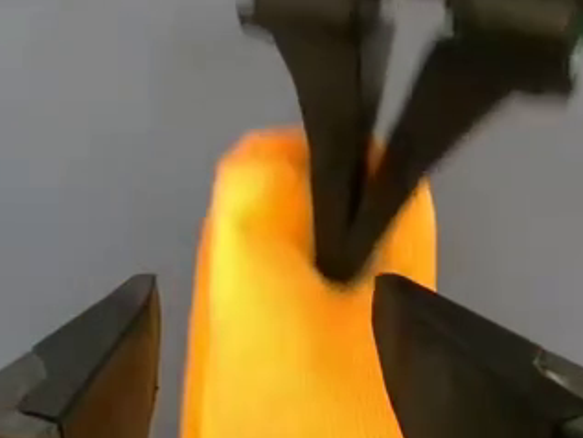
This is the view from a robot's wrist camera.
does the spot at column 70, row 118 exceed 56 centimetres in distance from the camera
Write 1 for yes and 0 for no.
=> 0
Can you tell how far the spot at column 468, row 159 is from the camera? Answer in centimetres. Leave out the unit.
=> 24.8
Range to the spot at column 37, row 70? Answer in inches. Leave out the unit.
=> 9.8
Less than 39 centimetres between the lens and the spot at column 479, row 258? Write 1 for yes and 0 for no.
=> 1
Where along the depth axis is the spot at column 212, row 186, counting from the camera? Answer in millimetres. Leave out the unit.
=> 226
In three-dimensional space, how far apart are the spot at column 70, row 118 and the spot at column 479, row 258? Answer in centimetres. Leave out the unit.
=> 16.7
